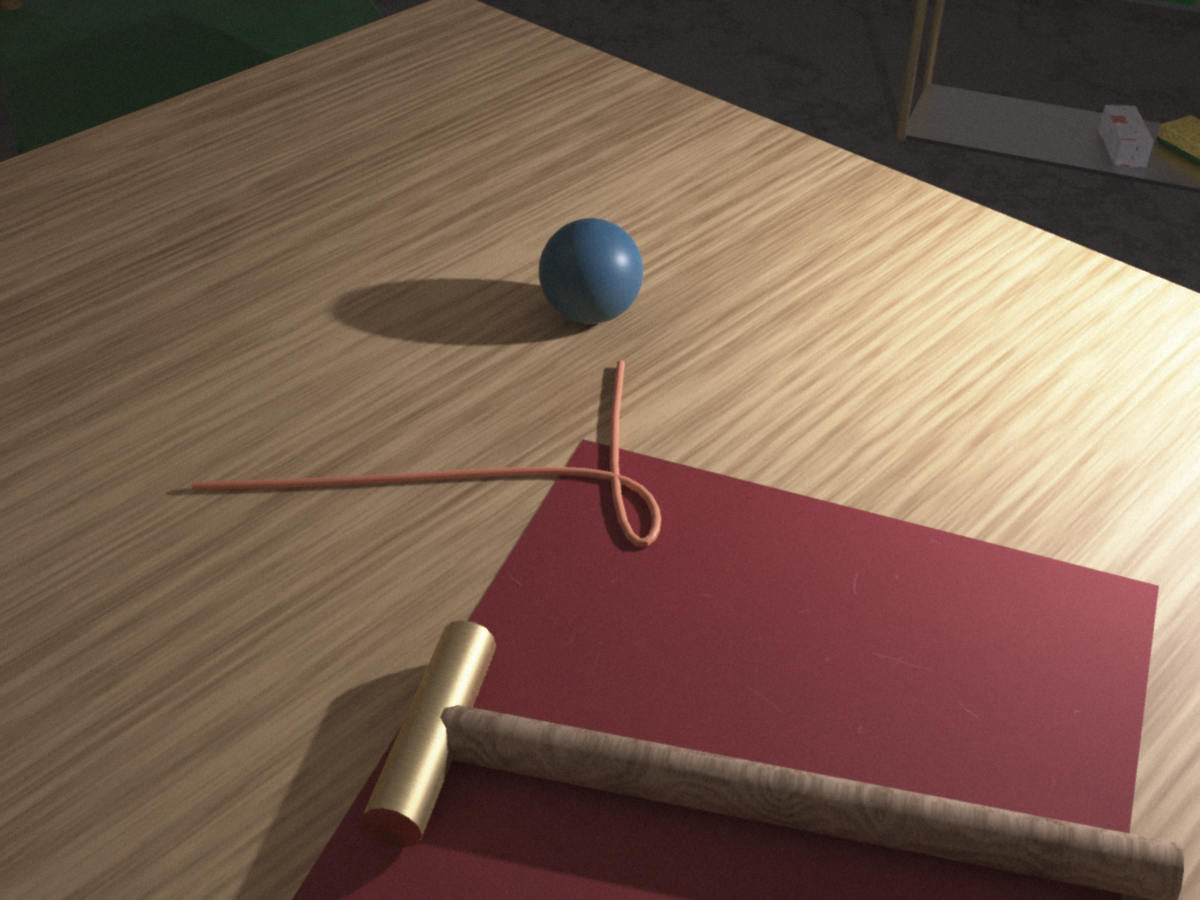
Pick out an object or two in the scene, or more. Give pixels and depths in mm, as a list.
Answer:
- hammer (730, 788): 602 mm

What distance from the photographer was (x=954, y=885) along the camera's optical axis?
0.592m

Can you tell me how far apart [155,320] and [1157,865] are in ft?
2.174

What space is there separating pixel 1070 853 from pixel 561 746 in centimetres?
21.6

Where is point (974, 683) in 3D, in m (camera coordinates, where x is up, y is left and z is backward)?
(-0.112, -0.180, -0.678)

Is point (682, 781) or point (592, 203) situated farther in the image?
point (592, 203)

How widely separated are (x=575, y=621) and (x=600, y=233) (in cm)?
27.3

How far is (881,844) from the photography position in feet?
1.958

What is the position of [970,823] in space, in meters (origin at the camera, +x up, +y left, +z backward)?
(-0.155, -0.154, -0.587)

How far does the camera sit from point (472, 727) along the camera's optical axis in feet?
2.046

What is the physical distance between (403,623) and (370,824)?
12.9 centimetres

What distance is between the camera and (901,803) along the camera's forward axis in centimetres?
59.3

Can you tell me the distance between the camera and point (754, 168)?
1.068 m

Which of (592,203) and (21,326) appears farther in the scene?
(592,203)

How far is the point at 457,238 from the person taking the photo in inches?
38.88

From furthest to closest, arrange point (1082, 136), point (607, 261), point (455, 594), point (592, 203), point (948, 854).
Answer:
point (1082, 136) > point (592, 203) > point (607, 261) > point (455, 594) > point (948, 854)

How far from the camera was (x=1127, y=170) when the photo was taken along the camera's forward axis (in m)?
2.336

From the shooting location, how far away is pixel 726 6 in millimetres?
2868
